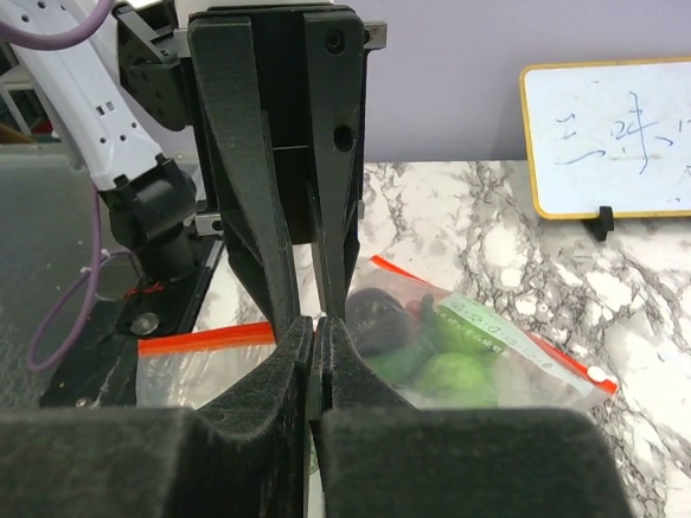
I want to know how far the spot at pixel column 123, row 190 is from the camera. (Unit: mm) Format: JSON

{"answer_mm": 444}

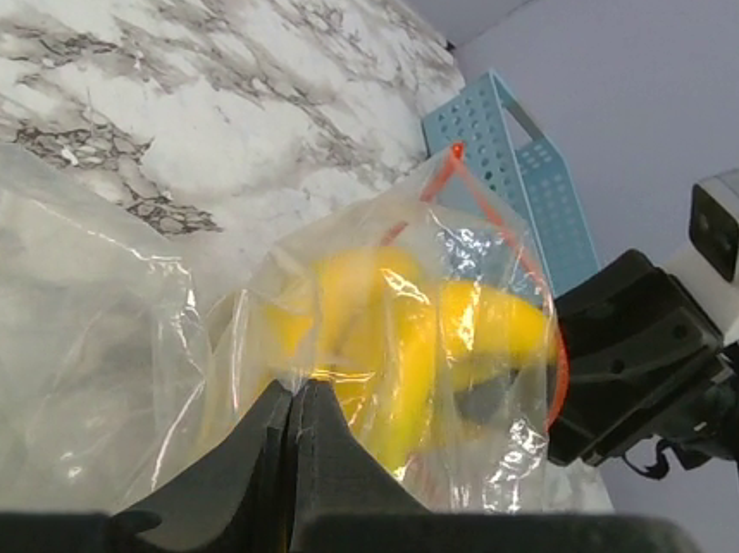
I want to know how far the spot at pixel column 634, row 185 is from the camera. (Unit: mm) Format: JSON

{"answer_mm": 827}

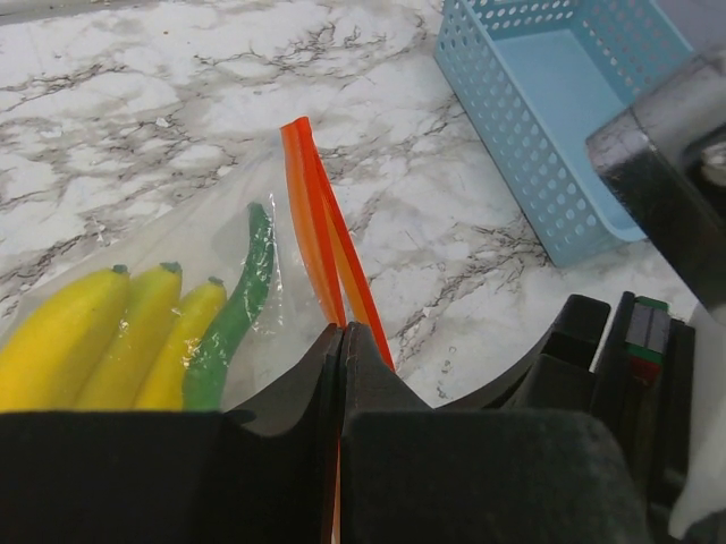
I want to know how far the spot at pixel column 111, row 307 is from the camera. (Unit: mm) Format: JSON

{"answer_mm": 197}

